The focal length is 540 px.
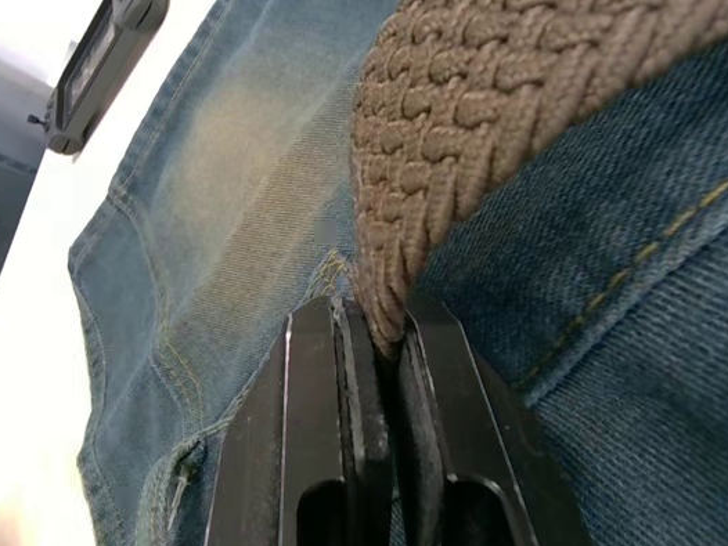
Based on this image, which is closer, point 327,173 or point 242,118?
point 327,173

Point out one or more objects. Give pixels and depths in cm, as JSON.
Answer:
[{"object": "belt", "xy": [504, 80], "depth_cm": 6.8}]

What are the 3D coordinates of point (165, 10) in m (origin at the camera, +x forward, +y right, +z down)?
(0.461, -0.173, -0.228)

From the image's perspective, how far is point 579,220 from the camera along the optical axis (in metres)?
0.092

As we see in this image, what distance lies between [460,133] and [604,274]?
35mm

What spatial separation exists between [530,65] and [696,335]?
4.3 cm

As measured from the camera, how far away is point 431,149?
7.4 cm

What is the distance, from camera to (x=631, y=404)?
82 millimetres

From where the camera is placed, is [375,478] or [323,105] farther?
[323,105]

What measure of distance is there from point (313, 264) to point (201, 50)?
21.7cm

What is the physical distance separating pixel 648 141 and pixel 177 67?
11.92 inches

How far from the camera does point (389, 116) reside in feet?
0.273

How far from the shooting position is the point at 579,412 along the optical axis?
0.086m

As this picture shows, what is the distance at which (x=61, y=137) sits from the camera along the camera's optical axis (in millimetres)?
527

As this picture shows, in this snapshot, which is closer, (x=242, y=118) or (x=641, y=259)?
(x=641, y=259)

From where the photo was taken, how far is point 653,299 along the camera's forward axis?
0.263 ft

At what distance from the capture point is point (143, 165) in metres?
0.325

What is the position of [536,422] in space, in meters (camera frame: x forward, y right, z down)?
(0.066, 0.021, 0.018)
